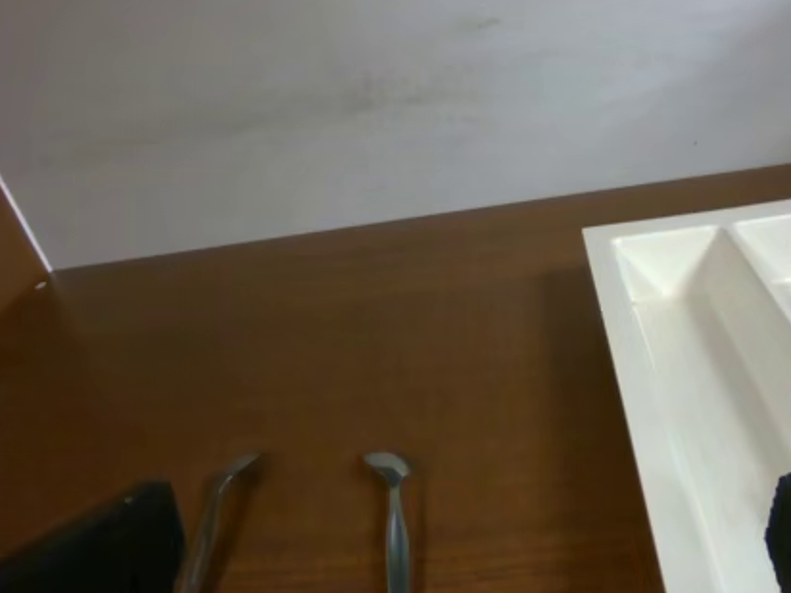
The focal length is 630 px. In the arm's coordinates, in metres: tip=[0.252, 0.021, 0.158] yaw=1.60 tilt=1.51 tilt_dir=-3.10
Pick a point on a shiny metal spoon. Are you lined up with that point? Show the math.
Shiny metal spoon: pixel (386, 463)
Spot straight below the gripper: below the image
Offset right in the image ≈ -0.078 m
Offset up in the image ≈ 0.176 m
Image right, in the arm's axes = (cos(yaw), sin(yaw)) = (cos(1.60), sin(1.60)) = (-0.029, 1.000)
Image up, in the arm's axes = (-sin(yaw), cos(yaw)) = (-1.000, -0.029)
Move = offset right · image right + offset up · image up = -0.078 · (-0.029, 1.000) + 0.176 · (-1.000, -0.029) = (-0.174, -0.083) m
Target = tip + move = (0.252, 0.021) + (-0.174, -0.083) = (0.078, -0.062) m
Distance to move = √((-0.174)² + (-0.083)²) = 0.193 m
Lined up (within 0.02 m)? 0.193 ≥ 0.02, so no
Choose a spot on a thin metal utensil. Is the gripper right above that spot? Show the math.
Thin metal utensil: pixel (206, 530)
Spot straight below the gripper: below the image
Offset right in the image ≈ -0.170 m
Offset up in the image ≈ 0.146 m
Image right, in the arm's axes = (cos(yaw), sin(yaw)) = (cos(1.60), sin(1.60)) = (-0.029, 1.000)
Image up, in the arm's axes = (-sin(yaw), cos(yaw)) = (-1.000, -0.029)
Move = offset right · image right + offset up · image up = -0.170 · (-0.029, 1.000) + 0.146 · (-1.000, -0.029) = (-0.141, -0.174) m
Target = tip + move = (0.252, 0.021) + (-0.141, -0.174) = (0.111, -0.153) m
Distance to move = √((-0.141)² + (-0.174)²) = 0.224 m
Lined up (within 0.02 m)? 0.224 ≥ 0.02, so no
